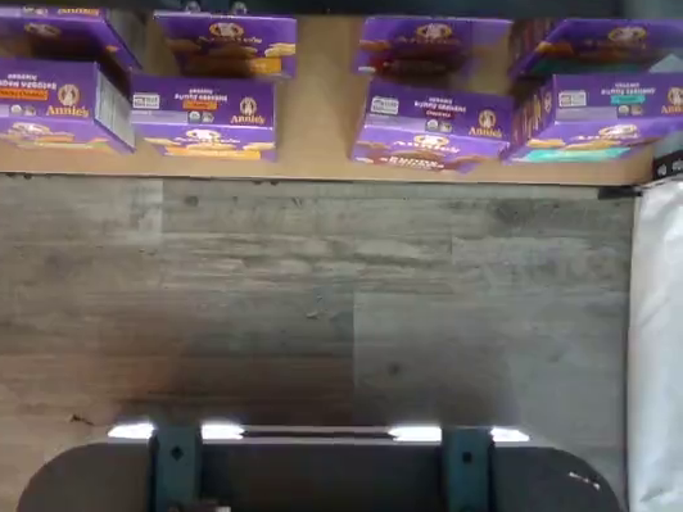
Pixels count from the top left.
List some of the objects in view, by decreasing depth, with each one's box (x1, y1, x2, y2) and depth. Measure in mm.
1. white plastic bag: [628, 182, 683, 512], 923 mm
2. purple snack box: [510, 19, 683, 77], 831 mm
3. purple snack box: [155, 12, 298, 78], 815 mm
4. purple snack box: [354, 15, 511, 77], 815 mm
5. purple snack box: [506, 73, 683, 163], 731 mm
6. purple snack box: [132, 76, 276, 160], 729 mm
7. purple snack box: [352, 80, 514, 172], 728 mm

